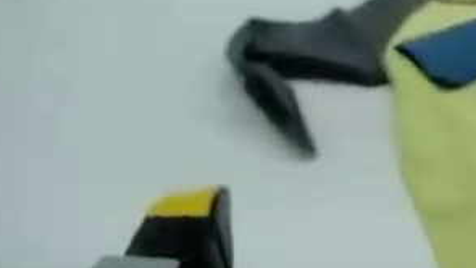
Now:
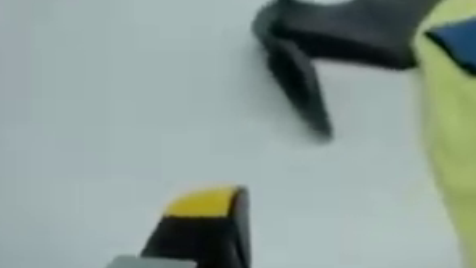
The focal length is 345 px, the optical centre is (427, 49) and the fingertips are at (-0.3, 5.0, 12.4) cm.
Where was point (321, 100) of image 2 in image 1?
[300, 119]
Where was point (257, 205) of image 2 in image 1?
[237, 209]
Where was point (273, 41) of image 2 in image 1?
[246, 64]
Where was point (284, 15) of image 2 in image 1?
[256, 37]
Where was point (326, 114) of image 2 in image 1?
[304, 133]
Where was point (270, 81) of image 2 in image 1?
[247, 102]
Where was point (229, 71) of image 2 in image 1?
[206, 93]
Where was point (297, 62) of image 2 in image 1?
[271, 83]
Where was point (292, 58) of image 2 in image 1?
[266, 80]
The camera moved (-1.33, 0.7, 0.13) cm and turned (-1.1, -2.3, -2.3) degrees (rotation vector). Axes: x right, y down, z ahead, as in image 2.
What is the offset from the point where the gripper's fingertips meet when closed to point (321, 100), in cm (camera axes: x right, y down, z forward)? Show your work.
Match in image 1: (300, 119)
Lens distortion: too large to triangulate
Estimated depth ≈ 26.6 cm
Right of the camera ≈ -8.5 cm
Down from the camera ≈ 4.1 cm
From the fingertips = (right, down, depth) − fingertips = (-8.5, 4.1, 26.6) − (-0.3, 5.0, 12.4) = (-8.2, -0.9, 14.2) cm
Between the fingers? no
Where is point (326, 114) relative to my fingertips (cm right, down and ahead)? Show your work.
Match in image 1: (304, 133)
Lens distortion: too large to triangulate
Estimated depth ≈ 26.2 cm
Right of the camera ≈ -8.0 cm
Down from the camera ≈ 5.1 cm
From the fingertips = (right, down, depth) − fingertips = (-8.0, 5.1, 26.2) − (-0.3, 5.0, 12.4) = (-7.7, 0.1, 13.8) cm
Between the fingers? no
